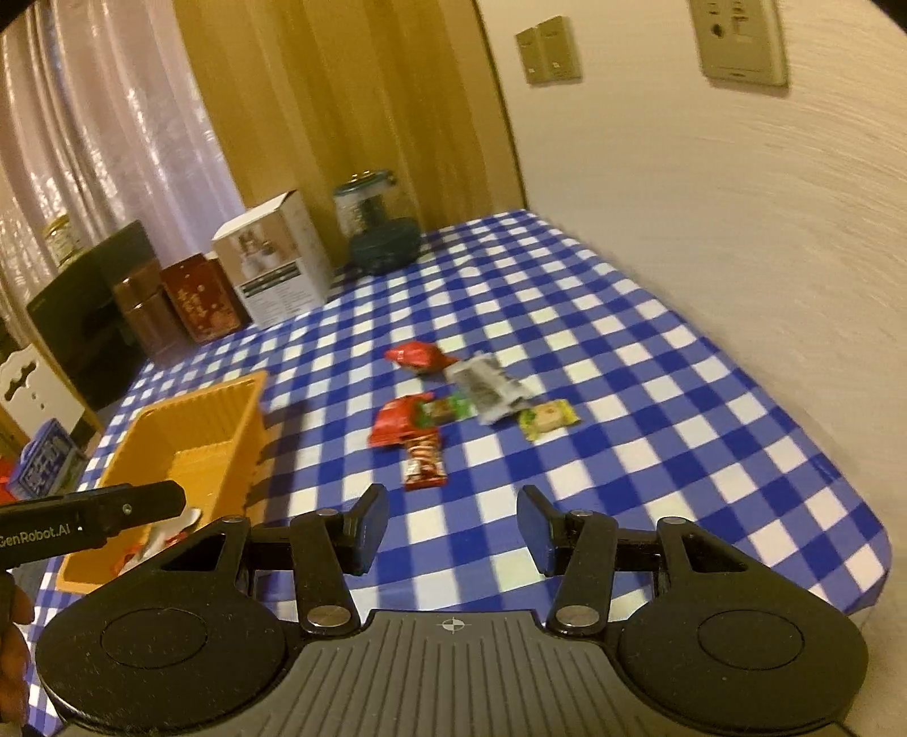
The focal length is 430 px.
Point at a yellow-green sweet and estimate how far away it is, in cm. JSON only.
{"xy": [547, 418], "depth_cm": 33.5}
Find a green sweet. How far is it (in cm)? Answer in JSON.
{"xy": [447, 410], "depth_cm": 37.5}
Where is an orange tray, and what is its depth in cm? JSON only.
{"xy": [198, 409], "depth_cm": 43.7}
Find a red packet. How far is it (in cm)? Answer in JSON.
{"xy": [416, 356], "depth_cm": 40.6}
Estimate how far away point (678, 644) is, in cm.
4.6
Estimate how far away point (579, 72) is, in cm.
37.4
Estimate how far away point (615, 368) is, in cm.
37.2
